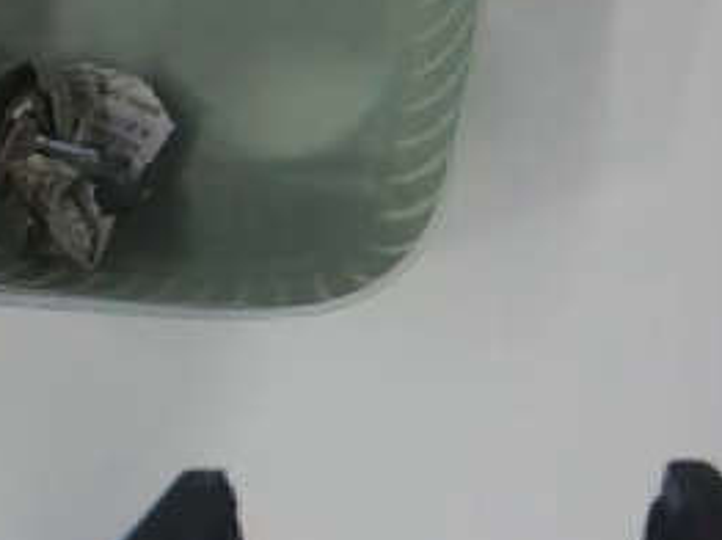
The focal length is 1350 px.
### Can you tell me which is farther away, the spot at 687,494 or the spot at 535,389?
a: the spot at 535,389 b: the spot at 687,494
a

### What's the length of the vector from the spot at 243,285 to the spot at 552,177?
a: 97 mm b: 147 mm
a

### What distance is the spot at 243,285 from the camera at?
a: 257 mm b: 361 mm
b

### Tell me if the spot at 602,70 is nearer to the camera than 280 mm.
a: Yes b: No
b

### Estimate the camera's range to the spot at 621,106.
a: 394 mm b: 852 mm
a

